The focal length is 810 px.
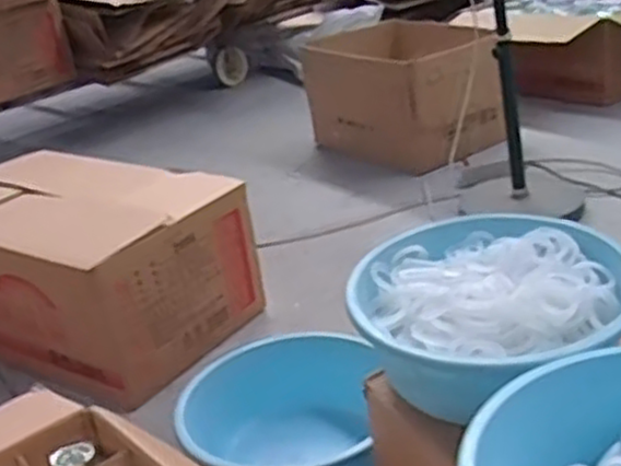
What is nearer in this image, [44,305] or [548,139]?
[44,305]

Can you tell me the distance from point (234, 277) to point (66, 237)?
0.332 meters

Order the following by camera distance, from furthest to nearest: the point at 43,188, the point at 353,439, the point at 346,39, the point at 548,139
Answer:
the point at 346,39, the point at 548,139, the point at 43,188, the point at 353,439

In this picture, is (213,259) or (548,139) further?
(548,139)

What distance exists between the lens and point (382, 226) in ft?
6.658

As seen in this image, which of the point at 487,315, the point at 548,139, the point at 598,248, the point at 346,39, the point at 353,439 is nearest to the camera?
the point at 487,315

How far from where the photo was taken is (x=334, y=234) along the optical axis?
2.032 metres

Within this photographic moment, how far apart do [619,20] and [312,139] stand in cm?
105.5

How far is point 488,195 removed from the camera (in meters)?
2.053

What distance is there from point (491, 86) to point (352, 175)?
0.612m

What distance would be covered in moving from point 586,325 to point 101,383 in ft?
3.128

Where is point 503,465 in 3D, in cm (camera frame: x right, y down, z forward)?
(20.3, 24.5, 83.6)

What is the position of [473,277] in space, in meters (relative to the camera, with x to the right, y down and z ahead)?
(0.206, 0.056, 1.004)

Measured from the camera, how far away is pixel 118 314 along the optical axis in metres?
1.463

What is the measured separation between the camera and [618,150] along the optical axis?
7.054 ft

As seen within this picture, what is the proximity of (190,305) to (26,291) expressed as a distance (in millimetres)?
298

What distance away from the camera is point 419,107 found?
89.08 inches

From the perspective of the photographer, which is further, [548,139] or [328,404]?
[548,139]

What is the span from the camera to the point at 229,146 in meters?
2.873

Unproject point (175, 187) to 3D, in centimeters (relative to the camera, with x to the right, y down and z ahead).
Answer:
(-25.8, -8.7, 156.9)

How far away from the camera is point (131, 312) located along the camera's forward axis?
1472 mm

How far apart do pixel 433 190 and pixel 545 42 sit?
661 millimetres

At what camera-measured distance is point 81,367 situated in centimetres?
153.3
